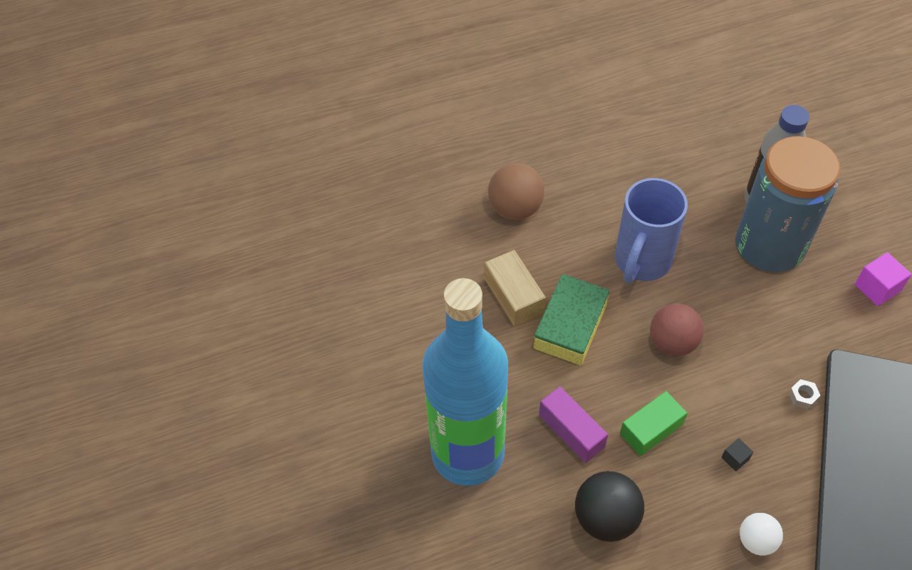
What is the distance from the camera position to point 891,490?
100.3 cm

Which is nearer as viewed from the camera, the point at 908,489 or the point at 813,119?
the point at 908,489

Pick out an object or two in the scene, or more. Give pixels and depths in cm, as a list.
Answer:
- ball (761, 534): 95.5 cm
- cube (883, 278): 111.2 cm

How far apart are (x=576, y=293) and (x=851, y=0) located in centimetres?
65.2

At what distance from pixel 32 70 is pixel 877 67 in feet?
3.716

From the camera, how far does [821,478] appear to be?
39.97 inches

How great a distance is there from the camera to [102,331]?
1.140 metres

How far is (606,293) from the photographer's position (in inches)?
43.91

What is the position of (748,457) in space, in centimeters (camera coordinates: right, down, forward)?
(29.6, 17.5, 102.3)

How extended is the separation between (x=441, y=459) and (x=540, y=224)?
0.343m

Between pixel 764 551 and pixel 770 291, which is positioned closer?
pixel 764 551

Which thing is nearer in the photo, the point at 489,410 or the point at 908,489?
the point at 489,410

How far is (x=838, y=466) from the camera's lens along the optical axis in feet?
3.342

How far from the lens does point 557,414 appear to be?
1034 millimetres

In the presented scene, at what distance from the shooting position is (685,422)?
1062mm

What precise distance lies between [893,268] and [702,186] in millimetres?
240

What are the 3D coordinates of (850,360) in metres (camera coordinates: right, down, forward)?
(0.423, 0.081, 1.085)

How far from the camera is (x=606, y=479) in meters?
0.963
